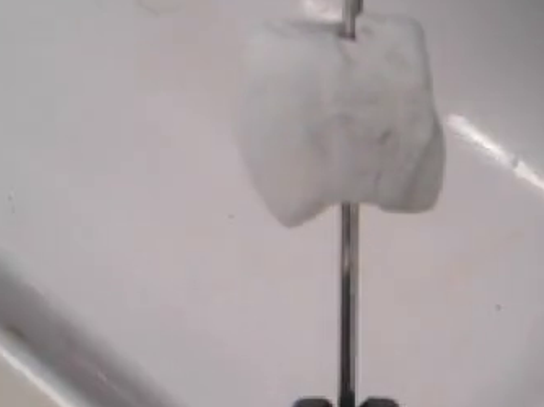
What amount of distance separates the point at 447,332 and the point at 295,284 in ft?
0.152

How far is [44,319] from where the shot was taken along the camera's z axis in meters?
0.223

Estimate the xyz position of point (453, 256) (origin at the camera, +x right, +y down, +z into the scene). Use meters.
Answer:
(0.052, 0.015, 0.226)

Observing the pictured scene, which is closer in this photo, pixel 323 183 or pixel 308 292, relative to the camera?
pixel 323 183

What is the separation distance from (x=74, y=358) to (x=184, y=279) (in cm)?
3.6

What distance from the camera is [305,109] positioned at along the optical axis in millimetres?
107

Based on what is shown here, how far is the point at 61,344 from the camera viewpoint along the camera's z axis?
0.223 meters

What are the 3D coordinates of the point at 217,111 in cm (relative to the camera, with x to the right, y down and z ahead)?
(-1.5, -2.5, 22.2)

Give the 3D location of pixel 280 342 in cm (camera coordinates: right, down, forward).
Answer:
(0.3, 3.9, 22.6)

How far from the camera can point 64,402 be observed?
22.3 cm

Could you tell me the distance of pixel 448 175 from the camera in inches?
8.85

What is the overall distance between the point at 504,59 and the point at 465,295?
68mm

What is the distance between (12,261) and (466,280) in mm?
126

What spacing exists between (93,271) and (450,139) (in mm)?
105

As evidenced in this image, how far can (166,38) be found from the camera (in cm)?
22.1

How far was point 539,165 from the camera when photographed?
0.225 m

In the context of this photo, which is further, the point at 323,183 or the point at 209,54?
the point at 209,54

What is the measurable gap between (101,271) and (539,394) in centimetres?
12.9

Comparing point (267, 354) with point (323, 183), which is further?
point (267, 354)

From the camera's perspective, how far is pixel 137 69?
0.725 feet

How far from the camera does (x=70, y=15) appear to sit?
21.9cm
